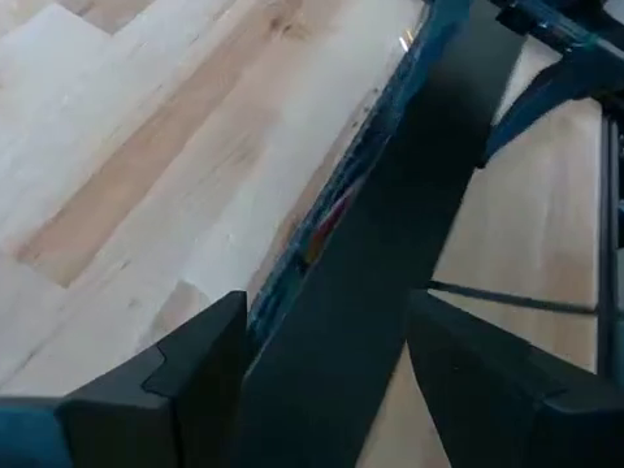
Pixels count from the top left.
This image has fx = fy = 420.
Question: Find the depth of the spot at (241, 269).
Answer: 24.1 centimetres.

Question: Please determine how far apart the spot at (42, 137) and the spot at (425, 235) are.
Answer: 21.8 centimetres.

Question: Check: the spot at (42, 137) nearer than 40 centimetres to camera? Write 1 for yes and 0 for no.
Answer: 1

